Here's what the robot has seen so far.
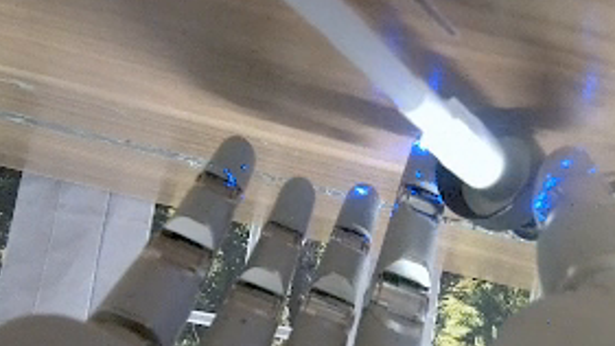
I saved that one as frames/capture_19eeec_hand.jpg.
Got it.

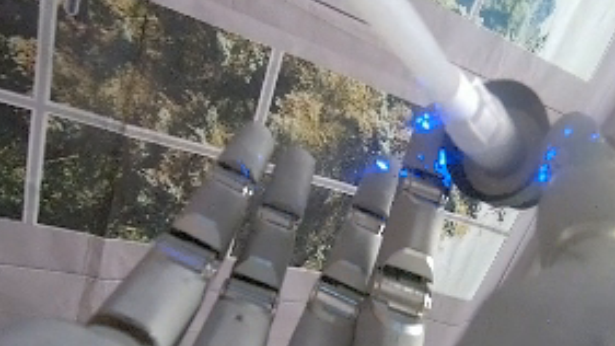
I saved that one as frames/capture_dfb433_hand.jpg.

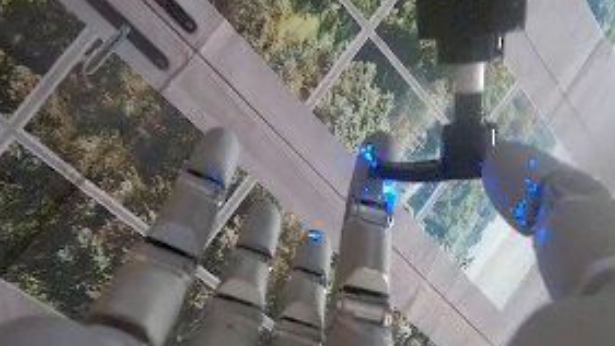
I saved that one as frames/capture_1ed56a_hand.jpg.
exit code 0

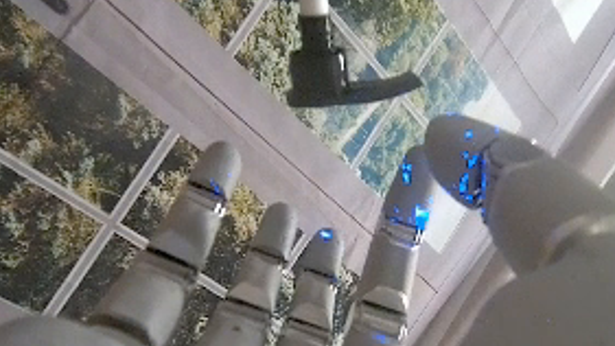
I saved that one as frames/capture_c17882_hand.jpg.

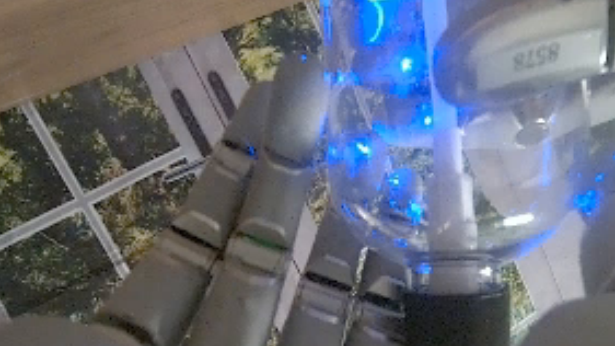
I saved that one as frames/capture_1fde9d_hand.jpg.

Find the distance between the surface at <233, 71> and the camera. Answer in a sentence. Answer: Along the camera's viewing axis, the surface at <233, 71> is 61.9 cm out.
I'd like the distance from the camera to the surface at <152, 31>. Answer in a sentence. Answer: Measured from the camera, the surface at <152, 31> is 54.4 cm away.
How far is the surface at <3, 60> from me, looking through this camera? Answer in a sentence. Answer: Measured from the camera, the surface at <3, 60> is 47.1 cm away.
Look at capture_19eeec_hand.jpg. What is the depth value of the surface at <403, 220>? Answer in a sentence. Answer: The distance from the camera to the surface at <403, 220> is 13.3 cm.
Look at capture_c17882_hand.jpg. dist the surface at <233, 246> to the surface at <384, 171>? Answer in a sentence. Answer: The vector from the surface at <233, 246> to the surface at <384, 171> has a length of 22.3 cm.
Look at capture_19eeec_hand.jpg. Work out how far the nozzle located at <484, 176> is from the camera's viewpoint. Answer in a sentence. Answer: The camera sees the nozzle located at <484, 176> at a depth of 12.6 cm.
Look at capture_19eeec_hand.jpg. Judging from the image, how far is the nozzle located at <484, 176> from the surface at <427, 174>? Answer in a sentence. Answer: The Euclidean distance from the nozzle located at <484, 176> to the surface at <427, 174> measures 1.7 cm.
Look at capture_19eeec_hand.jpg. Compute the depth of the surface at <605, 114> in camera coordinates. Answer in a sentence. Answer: From where the picture was taken, the surface at <605, 114> is about 12.9 cm away.
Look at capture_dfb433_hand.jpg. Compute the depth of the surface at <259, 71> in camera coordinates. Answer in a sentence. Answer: The distance from the camera to the surface at <259, 71> comes out to 54.5 cm.
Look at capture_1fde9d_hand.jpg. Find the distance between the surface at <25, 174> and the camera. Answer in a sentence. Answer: From the lens, the surface at <25, 174> is about 56.3 cm away.
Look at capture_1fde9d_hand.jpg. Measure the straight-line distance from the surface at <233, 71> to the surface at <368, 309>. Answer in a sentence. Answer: The segment joining the surface at <233, 71> and the surface at <368, 309> has a length of 51.9 cm.
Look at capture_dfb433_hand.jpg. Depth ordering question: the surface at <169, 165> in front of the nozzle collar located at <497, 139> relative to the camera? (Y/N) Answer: N
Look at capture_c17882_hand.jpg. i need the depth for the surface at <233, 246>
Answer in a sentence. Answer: Measured from the camera, the surface at <233, 246> is 61.1 cm away.
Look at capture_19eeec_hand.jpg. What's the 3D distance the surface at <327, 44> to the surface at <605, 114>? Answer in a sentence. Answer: Going straight from the surface at <327, 44> to the surface at <605, 114> covers 7.7 cm.
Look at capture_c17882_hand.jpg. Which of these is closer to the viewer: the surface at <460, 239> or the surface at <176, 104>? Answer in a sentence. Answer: In the comparison between the surface at <460, 239> and the surface at <176, 104>, the closer to the camera is the surface at <176, 104>.
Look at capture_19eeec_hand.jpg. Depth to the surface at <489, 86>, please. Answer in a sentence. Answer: The estimated depth of the surface at <489, 86> from the camera is 13.2 cm.
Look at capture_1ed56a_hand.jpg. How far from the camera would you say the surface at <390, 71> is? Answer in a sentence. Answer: The estimated depth of the surface at <390, 71> from the camera is 62.5 cm.
